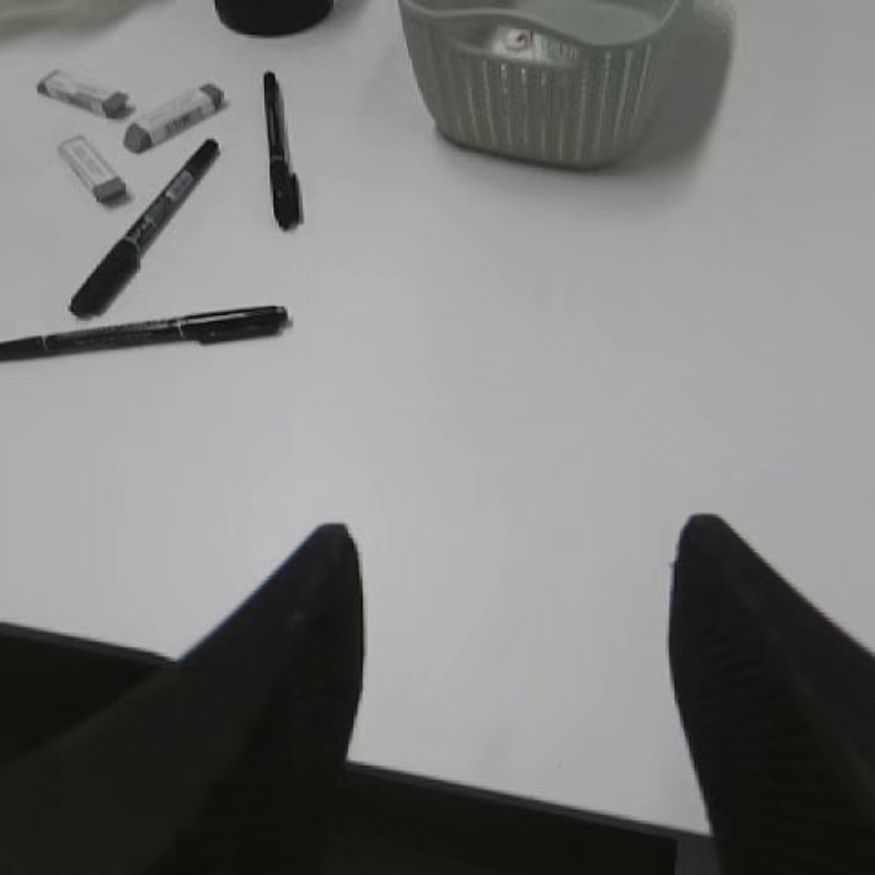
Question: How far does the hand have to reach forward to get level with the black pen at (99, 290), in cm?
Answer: 33.0

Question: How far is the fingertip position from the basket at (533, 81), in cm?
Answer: 38.8

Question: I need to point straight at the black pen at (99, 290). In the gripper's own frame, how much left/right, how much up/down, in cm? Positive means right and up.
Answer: -20.1, -5.9

